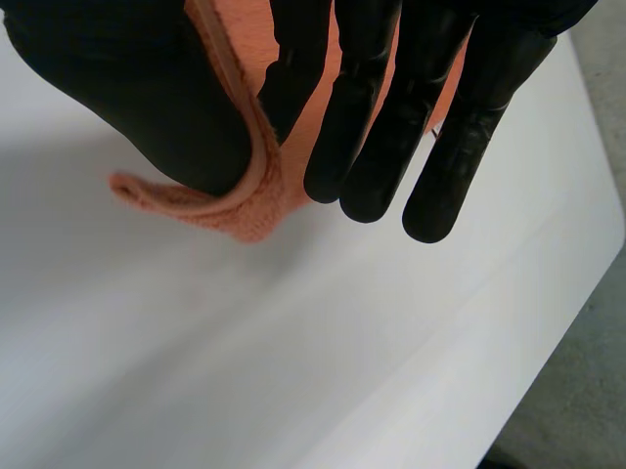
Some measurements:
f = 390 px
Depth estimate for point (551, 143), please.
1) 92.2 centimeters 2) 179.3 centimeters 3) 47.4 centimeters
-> 3)
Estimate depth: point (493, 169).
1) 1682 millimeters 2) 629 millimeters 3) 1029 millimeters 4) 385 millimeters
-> 4)
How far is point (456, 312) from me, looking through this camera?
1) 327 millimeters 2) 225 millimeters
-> 1)
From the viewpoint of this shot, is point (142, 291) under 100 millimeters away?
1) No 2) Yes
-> 1)
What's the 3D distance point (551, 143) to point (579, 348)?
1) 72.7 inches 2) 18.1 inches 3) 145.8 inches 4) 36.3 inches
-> 2)
